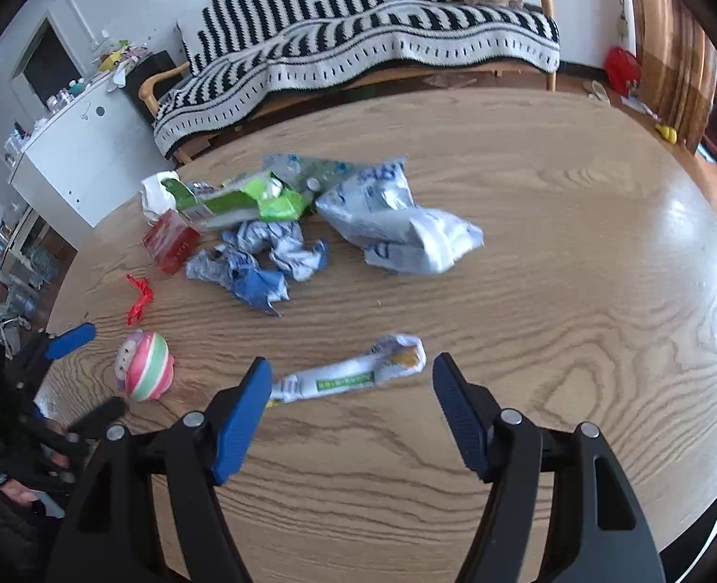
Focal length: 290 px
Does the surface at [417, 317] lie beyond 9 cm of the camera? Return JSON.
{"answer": true}
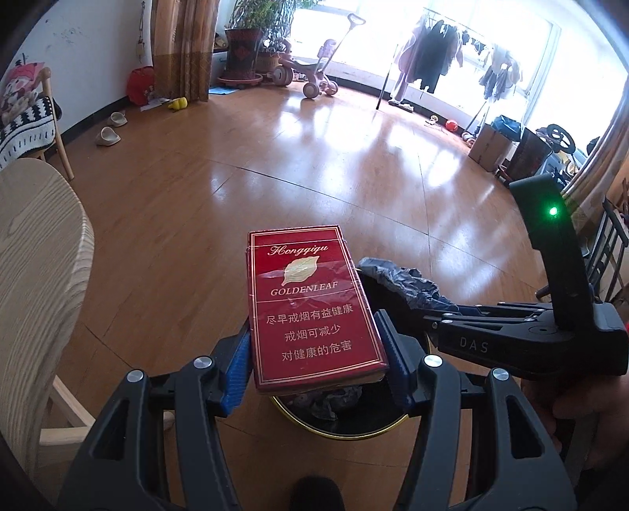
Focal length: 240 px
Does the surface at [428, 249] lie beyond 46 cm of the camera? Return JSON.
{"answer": true}
